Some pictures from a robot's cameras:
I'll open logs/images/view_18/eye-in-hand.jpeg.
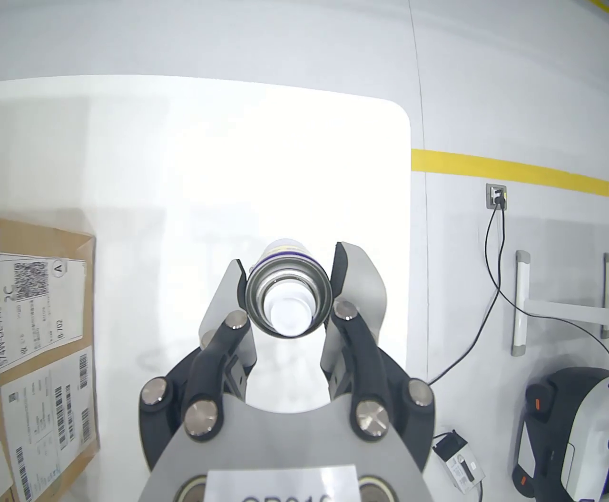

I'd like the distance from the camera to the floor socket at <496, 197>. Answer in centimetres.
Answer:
Roughly 100.1 centimeters from the viewpoint.
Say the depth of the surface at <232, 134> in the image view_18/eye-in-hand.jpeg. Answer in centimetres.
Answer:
24.5 centimeters.
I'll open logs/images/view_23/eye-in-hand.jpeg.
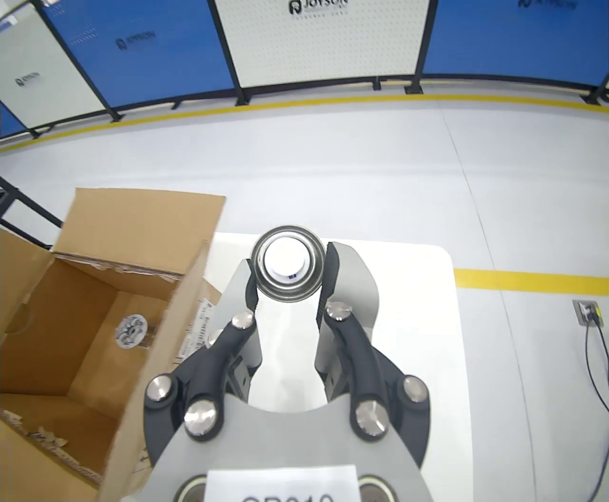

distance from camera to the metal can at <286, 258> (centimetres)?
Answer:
The metal can at <286, 258> sits about 11.5 centimeters away.
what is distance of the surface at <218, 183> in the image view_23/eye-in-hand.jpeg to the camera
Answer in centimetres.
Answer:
That's 155.9 centimeters.
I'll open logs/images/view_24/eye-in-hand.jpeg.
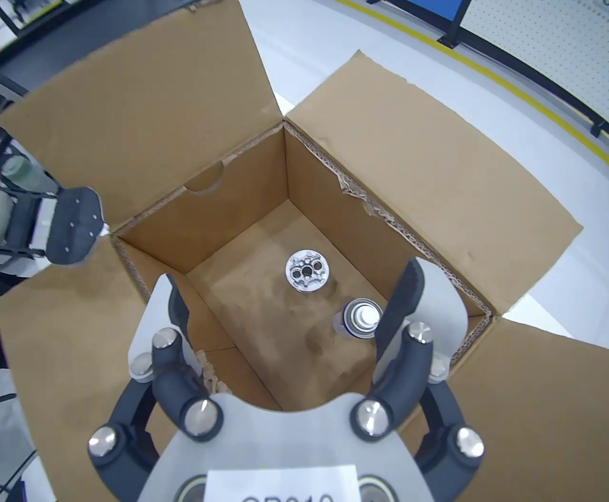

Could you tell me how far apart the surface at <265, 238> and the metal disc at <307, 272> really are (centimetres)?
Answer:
Looks like 11.3 centimeters.
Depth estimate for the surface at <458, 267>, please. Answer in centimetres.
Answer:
About 20.2 centimeters.
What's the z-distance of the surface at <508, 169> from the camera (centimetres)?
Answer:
20.6 centimeters, roughly.
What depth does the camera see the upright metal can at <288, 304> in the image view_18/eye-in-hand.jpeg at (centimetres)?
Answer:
9.5 centimeters or so.
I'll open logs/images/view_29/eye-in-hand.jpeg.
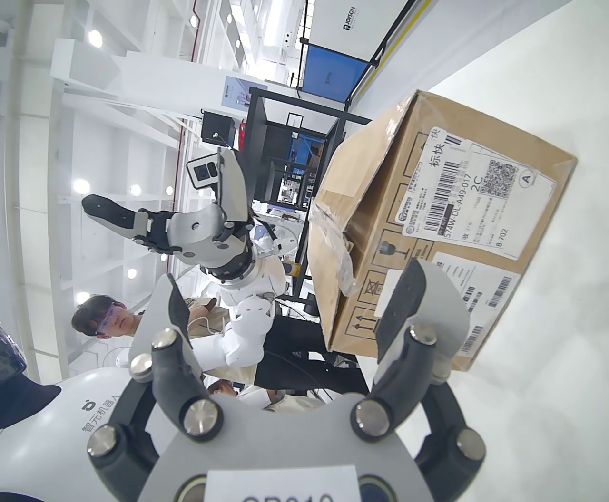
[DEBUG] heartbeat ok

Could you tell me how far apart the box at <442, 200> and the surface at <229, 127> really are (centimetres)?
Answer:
I get 416.4 centimeters.
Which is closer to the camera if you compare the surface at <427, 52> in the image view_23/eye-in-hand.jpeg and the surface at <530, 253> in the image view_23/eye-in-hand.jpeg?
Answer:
That would be the surface at <530, 253> in the image view_23/eye-in-hand.jpeg.
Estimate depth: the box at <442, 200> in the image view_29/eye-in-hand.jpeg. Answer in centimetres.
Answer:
Somewhere near 18.9 centimeters.
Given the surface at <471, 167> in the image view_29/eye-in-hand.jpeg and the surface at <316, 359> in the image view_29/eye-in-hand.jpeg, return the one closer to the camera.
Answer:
It looks like the surface at <471, 167> in the image view_29/eye-in-hand.jpeg is nearer.
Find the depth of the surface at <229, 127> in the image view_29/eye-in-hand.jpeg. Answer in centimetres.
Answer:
Close to 364.4 centimeters.
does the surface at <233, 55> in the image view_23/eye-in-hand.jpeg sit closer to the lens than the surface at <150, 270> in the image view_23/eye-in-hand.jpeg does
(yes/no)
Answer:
no
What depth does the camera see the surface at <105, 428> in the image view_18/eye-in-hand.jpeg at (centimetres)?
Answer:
Its depth is about 22.7 centimeters.
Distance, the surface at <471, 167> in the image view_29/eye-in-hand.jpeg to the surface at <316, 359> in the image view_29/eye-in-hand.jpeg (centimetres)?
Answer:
Estimated: 106.0 centimeters.
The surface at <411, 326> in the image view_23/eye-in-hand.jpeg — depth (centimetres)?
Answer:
The camera is 37.1 centimeters from the surface at <411, 326> in the image view_23/eye-in-hand.jpeg.
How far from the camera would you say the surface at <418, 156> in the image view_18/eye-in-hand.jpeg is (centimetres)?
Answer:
Around 94.4 centimeters.
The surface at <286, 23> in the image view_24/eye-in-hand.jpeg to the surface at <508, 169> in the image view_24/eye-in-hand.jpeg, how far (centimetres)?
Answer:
Close to 229.4 centimeters.
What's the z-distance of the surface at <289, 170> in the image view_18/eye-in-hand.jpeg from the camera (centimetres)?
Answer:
Roughly 25.3 centimeters from the viewpoint.
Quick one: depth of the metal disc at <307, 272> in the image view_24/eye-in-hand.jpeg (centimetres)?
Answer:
Looks like 30.8 centimeters.
